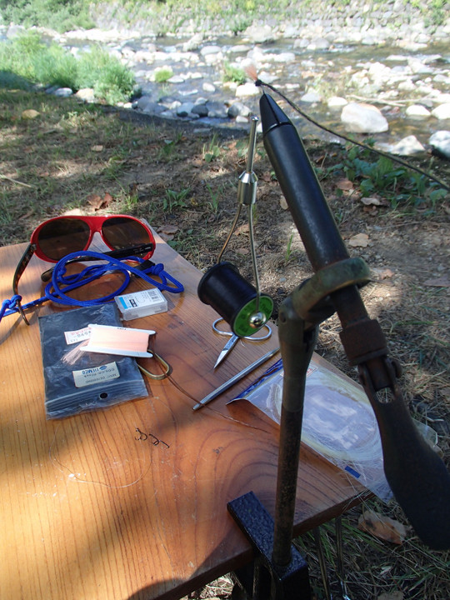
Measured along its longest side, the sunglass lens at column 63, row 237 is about 2.2in.
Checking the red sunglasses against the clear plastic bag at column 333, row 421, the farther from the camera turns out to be the red sunglasses.
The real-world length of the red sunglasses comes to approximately 5.4in.
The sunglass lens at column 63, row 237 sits 25.8in from the camera.
